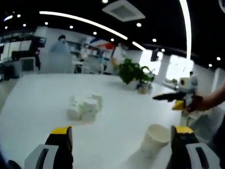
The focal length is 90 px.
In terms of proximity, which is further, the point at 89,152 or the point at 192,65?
the point at 192,65

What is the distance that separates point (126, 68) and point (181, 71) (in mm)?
4830

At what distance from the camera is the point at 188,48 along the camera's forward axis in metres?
2.701

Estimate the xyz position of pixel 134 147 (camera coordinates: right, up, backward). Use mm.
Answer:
(65, -199, -218)

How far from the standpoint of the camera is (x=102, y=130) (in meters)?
0.279

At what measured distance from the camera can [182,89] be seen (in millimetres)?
262

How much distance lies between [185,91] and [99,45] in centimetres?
581.7

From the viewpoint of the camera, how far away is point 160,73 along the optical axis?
4.692 meters

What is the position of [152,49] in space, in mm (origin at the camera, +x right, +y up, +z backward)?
(2486, 2307, -4912)

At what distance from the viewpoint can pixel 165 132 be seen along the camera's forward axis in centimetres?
16.9

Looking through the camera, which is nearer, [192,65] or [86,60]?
[86,60]

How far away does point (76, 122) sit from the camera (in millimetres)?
286

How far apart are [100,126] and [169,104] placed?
695 millimetres

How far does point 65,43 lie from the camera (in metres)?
1.968

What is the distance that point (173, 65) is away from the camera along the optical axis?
4.178 meters

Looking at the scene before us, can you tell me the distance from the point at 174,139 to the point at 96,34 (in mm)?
6064

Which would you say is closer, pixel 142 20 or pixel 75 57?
pixel 142 20
